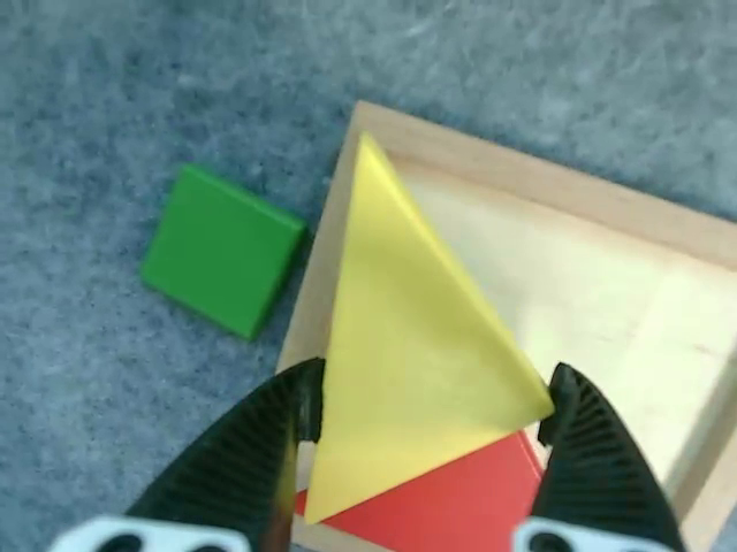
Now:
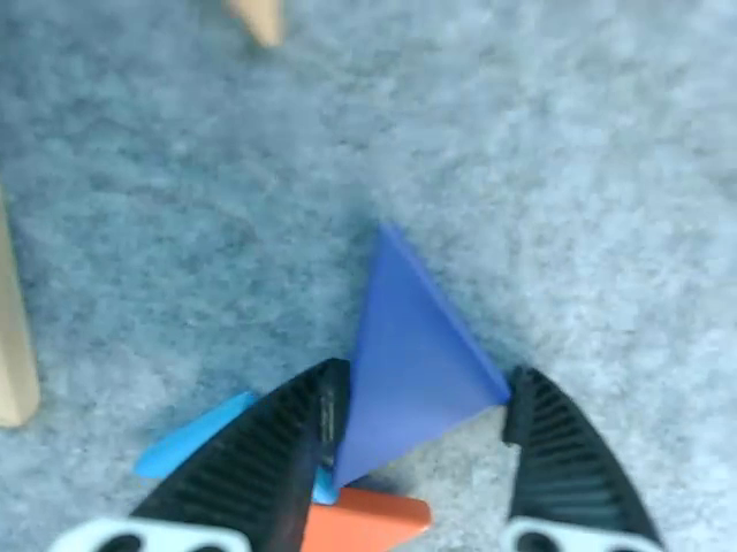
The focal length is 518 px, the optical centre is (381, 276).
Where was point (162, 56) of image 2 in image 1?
out of view
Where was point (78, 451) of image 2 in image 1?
out of view
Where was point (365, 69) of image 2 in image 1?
out of view
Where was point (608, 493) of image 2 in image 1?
on the gripper
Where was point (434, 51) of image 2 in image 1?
out of view
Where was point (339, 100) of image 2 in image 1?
out of view
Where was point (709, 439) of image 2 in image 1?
out of view
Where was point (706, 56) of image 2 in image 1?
out of view
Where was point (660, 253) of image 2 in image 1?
out of view
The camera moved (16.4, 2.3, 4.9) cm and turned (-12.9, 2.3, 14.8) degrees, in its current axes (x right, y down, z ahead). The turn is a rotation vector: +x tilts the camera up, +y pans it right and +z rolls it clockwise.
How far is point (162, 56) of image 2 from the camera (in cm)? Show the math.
Same point in image 1: out of view, so can't triangulate
Depth ~ 9.2 cm
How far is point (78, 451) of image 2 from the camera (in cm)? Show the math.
Same point in image 1: out of view, so can't triangulate
Depth ~ 13.0 cm
